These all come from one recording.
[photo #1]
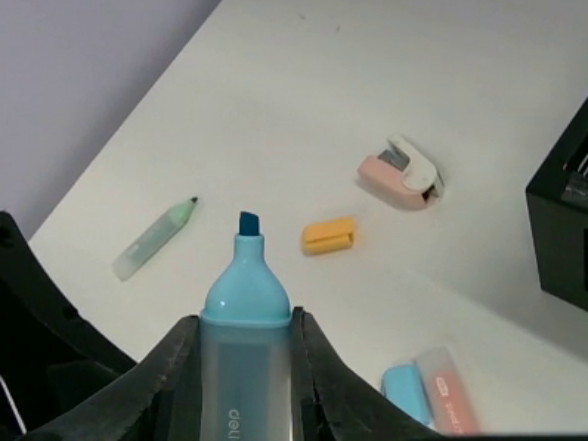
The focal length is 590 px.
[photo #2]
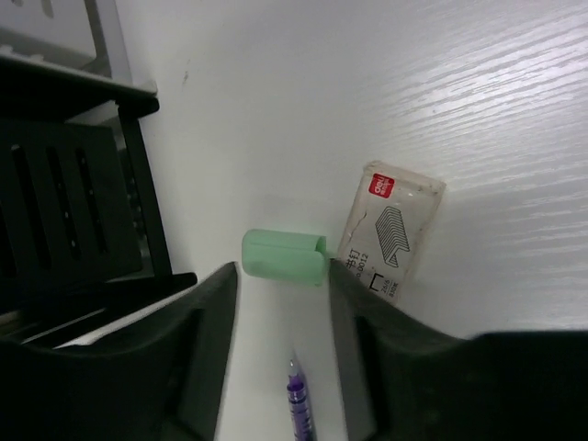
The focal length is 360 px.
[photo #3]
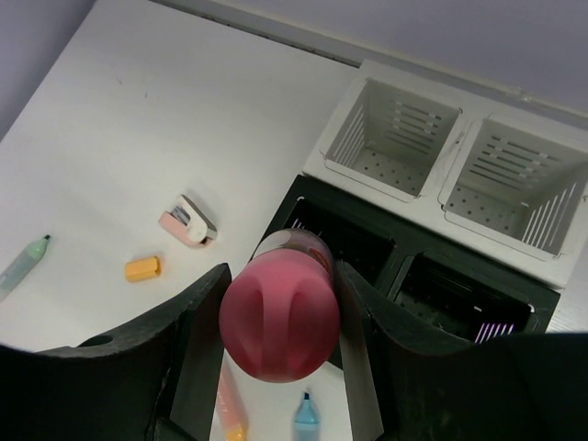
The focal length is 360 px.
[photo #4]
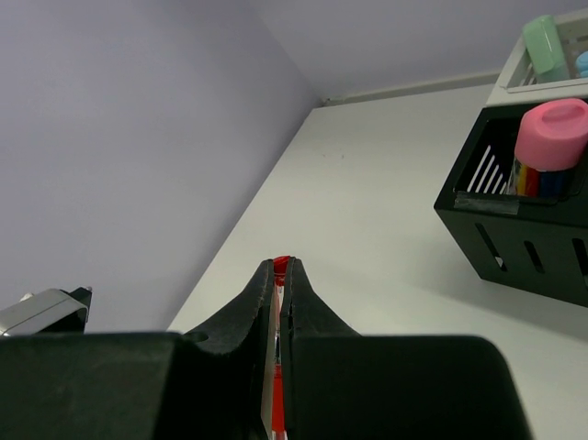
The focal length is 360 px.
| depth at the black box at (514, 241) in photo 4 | 261 mm |
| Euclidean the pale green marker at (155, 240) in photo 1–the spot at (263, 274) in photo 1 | 415 mm |
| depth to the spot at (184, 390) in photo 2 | 67 mm |
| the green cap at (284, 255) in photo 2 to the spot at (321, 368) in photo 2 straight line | 63 mm |
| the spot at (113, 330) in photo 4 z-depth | 638 mm |
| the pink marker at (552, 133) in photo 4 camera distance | 233 mm |
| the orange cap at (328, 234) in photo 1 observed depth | 457 mm |
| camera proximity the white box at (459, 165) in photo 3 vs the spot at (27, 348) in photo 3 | The white box at (459, 165) in photo 3 |
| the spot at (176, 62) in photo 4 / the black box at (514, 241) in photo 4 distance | 606 mm |
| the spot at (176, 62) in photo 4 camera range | 638 mm |
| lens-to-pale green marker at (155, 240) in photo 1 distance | 543 mm |
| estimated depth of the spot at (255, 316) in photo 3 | 115 mm |
